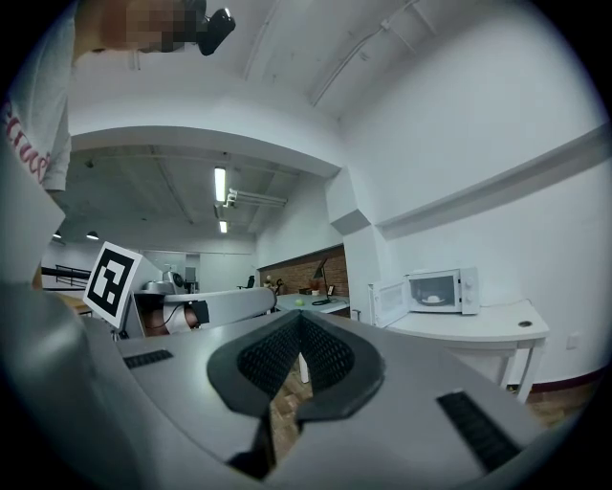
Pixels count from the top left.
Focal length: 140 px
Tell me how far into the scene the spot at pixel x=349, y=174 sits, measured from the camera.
About 1349 mm
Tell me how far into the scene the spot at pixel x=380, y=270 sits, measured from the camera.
About 1171 mm
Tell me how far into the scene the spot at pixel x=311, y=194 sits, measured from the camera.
About 2474 mm
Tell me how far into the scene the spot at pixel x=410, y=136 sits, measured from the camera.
About 912 mm
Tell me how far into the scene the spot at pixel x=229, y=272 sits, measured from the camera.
About 5584 mm
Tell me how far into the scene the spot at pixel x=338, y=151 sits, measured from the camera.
About 1523 mm
